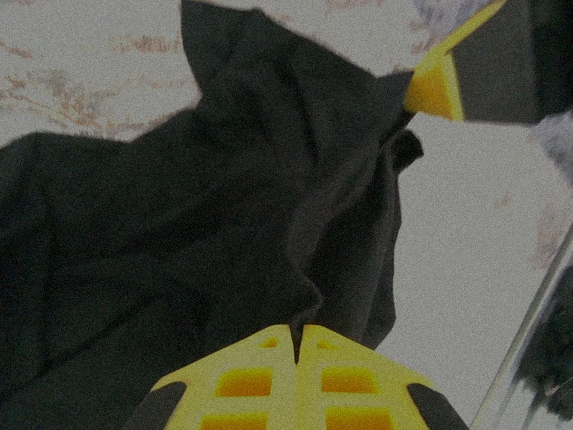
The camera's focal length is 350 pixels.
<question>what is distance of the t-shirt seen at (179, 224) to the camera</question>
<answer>0.277 meters from the camera.</answer>
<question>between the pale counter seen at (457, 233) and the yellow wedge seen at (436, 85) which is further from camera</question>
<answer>The pale counter is the more distant one.</answer>
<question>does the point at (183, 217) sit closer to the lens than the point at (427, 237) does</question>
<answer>Yes.</answer>
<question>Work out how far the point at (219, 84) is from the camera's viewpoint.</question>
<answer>Around 0.325 meters.</answer>
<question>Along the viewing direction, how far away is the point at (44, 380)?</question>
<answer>0.213 meters or so.</answer>
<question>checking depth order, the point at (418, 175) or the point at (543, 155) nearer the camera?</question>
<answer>Should be the point at (418, 175).</answer>
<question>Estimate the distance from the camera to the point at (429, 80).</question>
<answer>It's roughly 0.178 meters from the lens.</answer>
